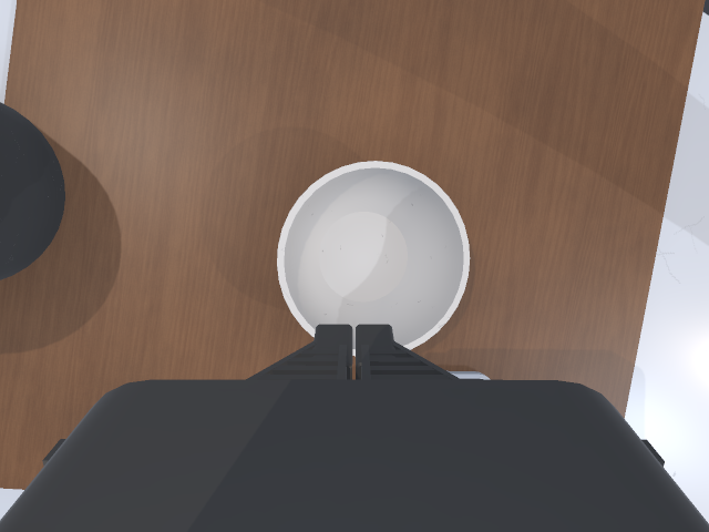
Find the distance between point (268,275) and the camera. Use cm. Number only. 24.2
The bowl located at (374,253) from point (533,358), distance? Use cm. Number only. 11.0
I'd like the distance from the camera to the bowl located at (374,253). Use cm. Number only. 24.6
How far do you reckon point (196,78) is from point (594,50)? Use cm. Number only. 20.9
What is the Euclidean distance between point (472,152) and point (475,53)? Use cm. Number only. 5.0
